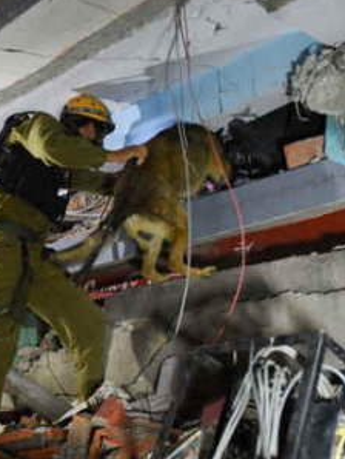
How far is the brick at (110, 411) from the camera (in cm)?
317.4
